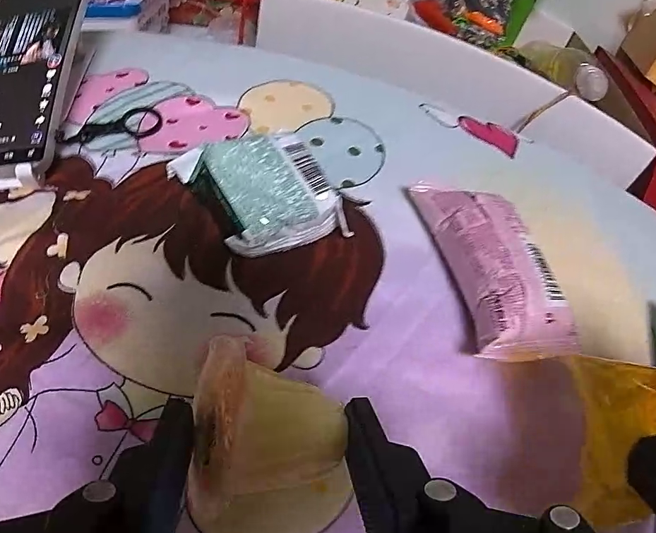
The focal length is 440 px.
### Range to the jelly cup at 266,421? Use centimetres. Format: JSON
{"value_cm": 8.6}

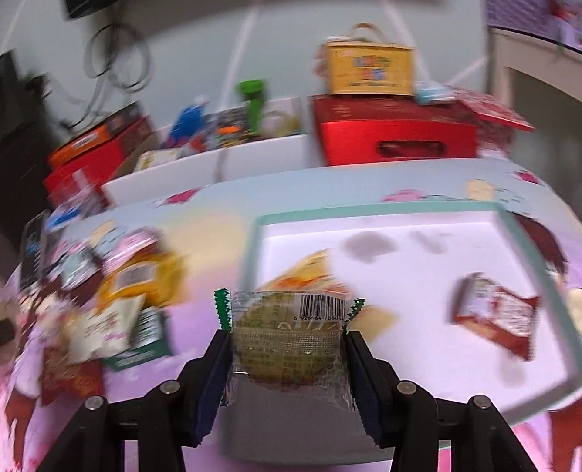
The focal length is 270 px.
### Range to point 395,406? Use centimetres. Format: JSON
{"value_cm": 6.4}

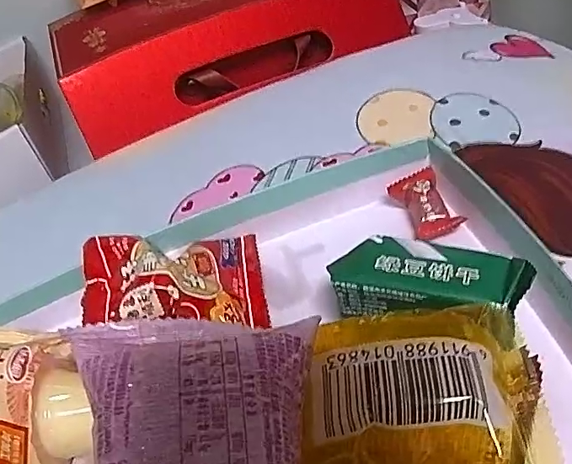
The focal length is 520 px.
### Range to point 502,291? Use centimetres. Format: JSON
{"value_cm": 17.3}

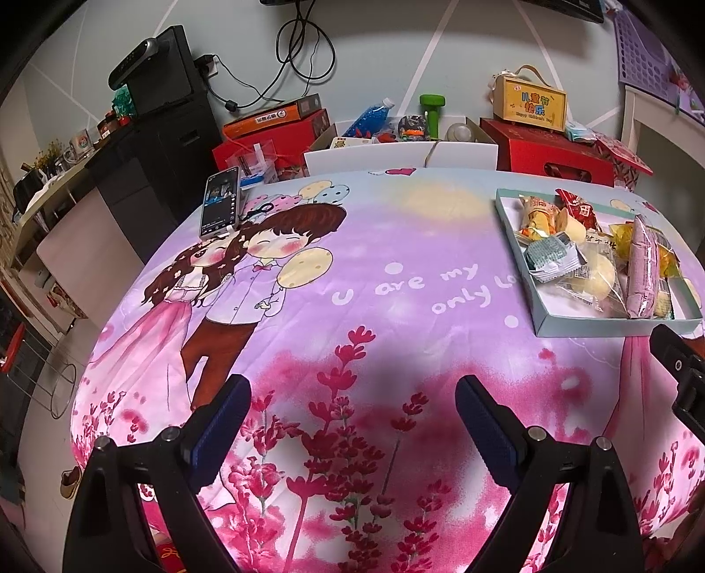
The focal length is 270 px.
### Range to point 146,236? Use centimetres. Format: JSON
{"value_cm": 64.3}

